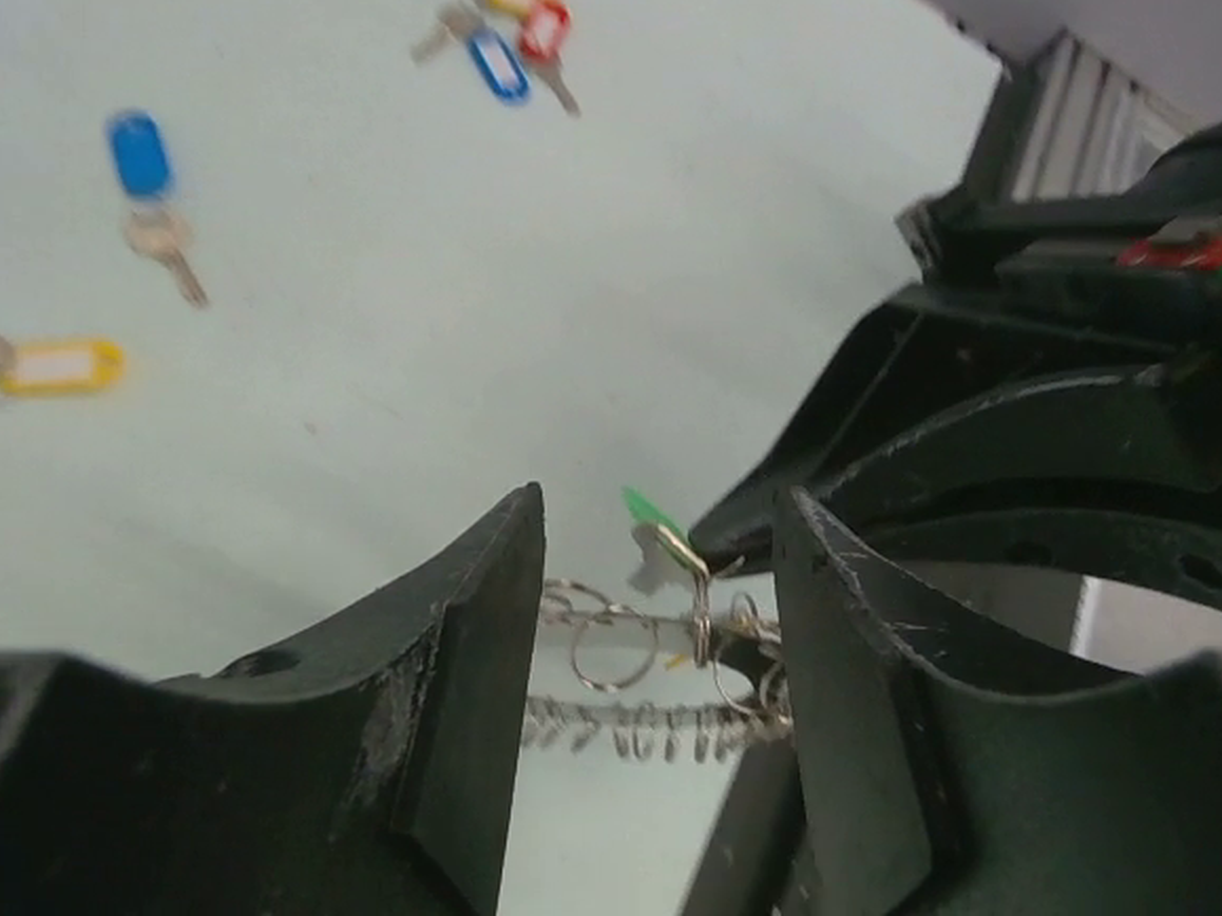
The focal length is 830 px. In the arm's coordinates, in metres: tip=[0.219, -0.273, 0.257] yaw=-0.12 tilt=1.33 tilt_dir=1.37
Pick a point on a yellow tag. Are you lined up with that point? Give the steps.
Yellow tag: pixel (68, 366)
Going straight down, the gripper lands at: (499, 682)
Gap right in the image ≈ -0.193 m
Gap up in the image ≈ 0.119 m
Image right, in the arm's axes = (cos(yaw), sin(yaw)) = (cos(-0.12), sin(-0.12)) = (0.993, -0.120)
Image up, in the arm's axes = (-sin(yaw), cos(yaw)) = (0.120, 0.993)
Move = gap right × image right + gap up × image up = -0.193 × (0.993, -0.120) + 0.119 × (0.120, 0.993) = (-0.177, 0.141) m
Goal = tip + move = (0.219, -0.273) + (-0.177, 0.141) = (0.042, -0.132) m
Distance to move = √((-0.177)² + 0.141²) = 0.226 m
Lined up (within 0.02 m)? 0.226 ≥ 0.02, so no
